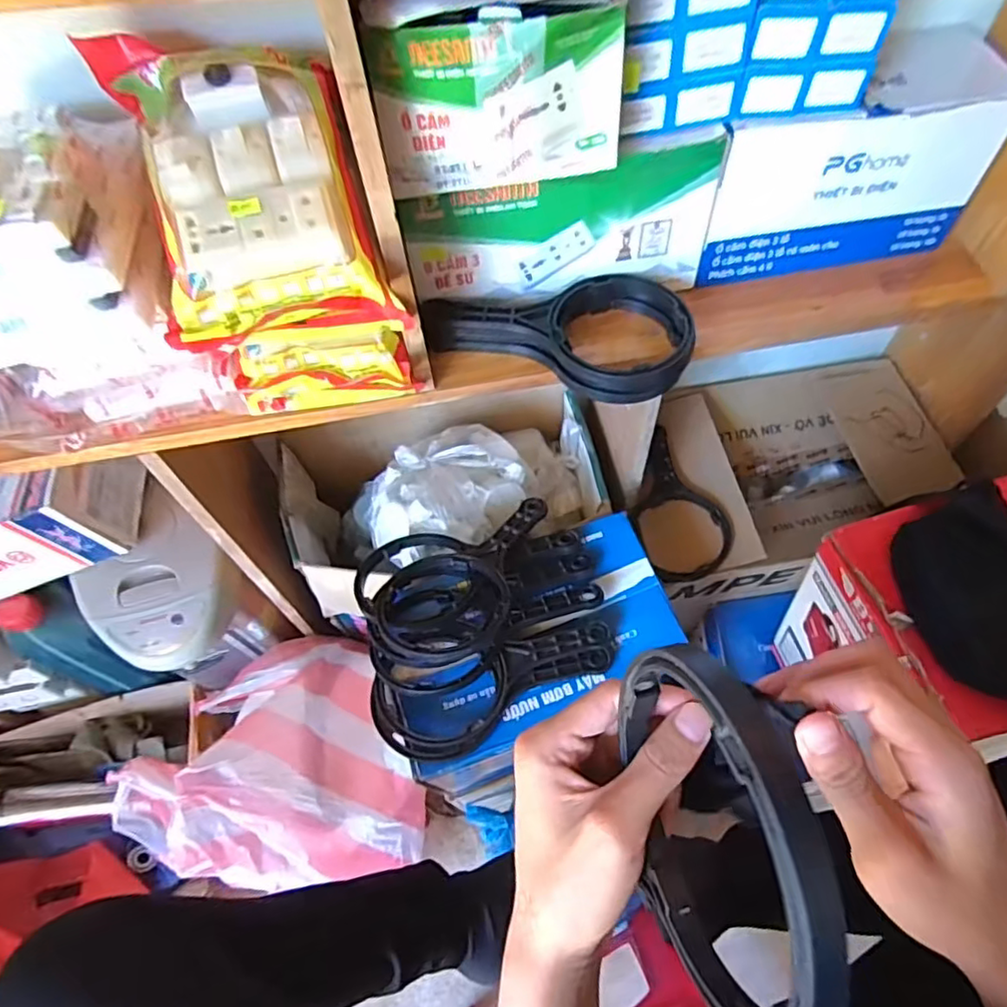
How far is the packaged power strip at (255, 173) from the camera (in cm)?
44.1
